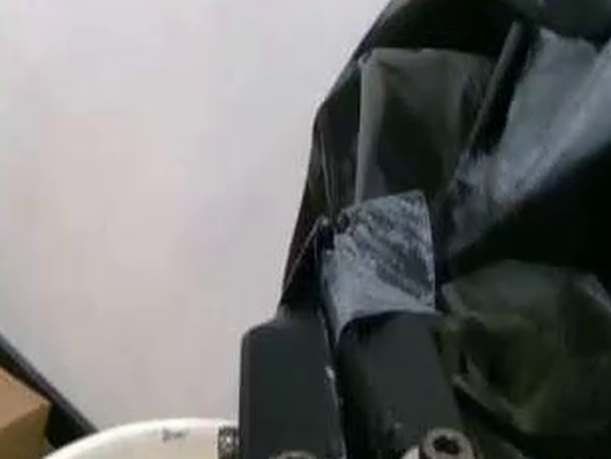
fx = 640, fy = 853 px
Estimate how far from the lens the point at <38, 285> is. No need to be exact.
76 centimetres
From where this photo was taken, how far away is the point at <190, 169>? No need to be exact.
61 centimetres
Is the point at <78, 115> further away from the camera than the point at <307, 58>? Yes or no?
yes
which is deeper the point at <190, 151> or the point at <439, 424>
the point at <190, 151>
From the camera, how far is the point at <329, 442>? No need to be exact.
10 centimetres
I need the actual distance from the point at <329, 442> to the point at <307, 58>, not the on-screen one. No need to be exact.
45 centimetres
